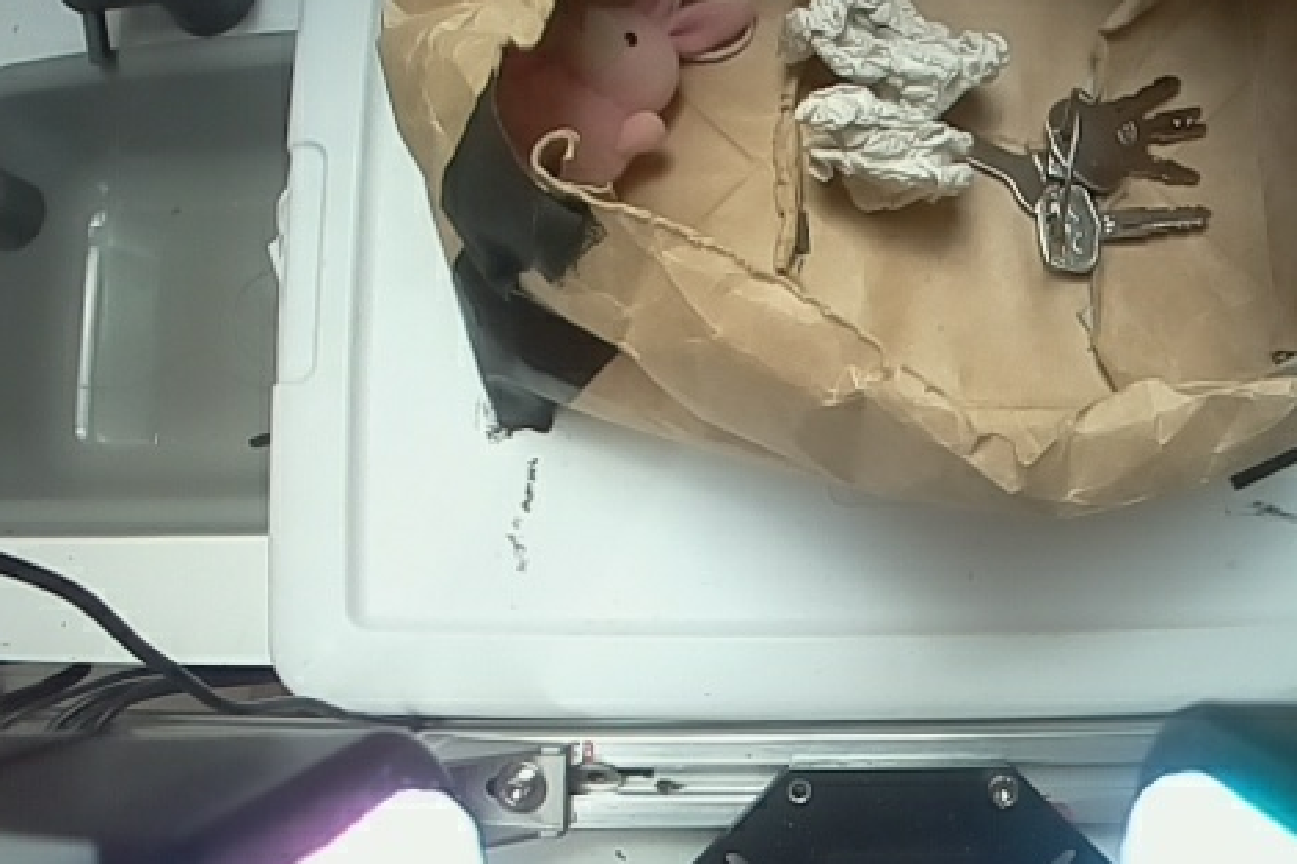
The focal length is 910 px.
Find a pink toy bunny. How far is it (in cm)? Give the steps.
Location: (600, 81)
Opposite edges: (579, 9), (661, 112)
Span in pixels = sqrt((661 - 579)**2 + (112 - 9)**2) = 132 px
Actual span ~ 3.8 cm
Distance = focal length * actual span / span in pixels = 910 * 3.8 / 132 = 26.2 cm
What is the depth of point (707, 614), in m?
0.288
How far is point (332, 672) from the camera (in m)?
0.288
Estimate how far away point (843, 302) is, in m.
0.294
